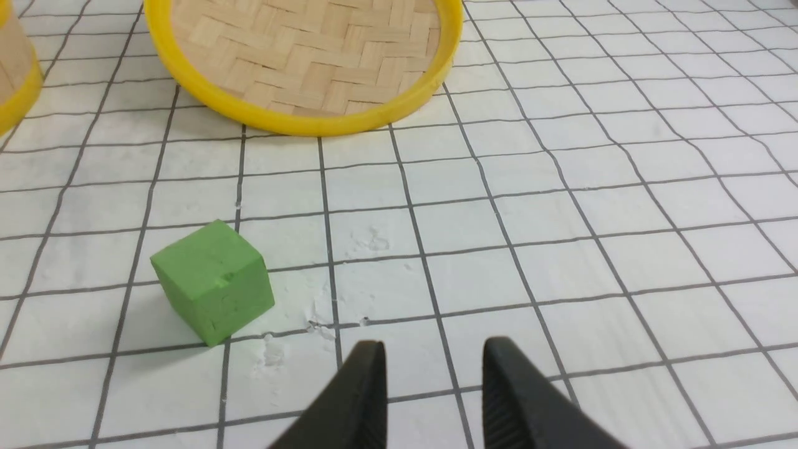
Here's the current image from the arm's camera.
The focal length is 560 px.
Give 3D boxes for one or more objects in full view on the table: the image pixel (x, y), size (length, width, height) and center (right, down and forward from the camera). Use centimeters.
1. green cube: [217, 281], [3.6, 3.4, 3.5], [-8.1, 2.8, 25.1] cm

